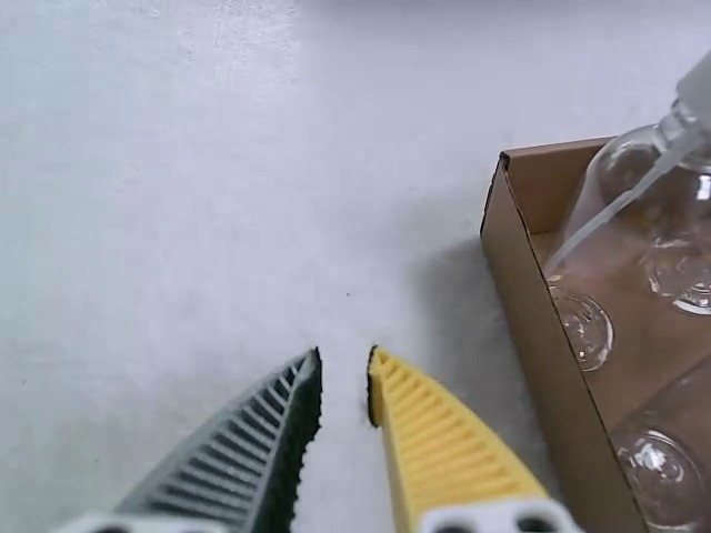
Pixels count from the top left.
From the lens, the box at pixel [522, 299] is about 185 millimeters away.
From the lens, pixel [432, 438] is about 92 millimeters away.
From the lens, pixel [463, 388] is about 191 millimeters away.
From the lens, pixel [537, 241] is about 223 millimeters away.
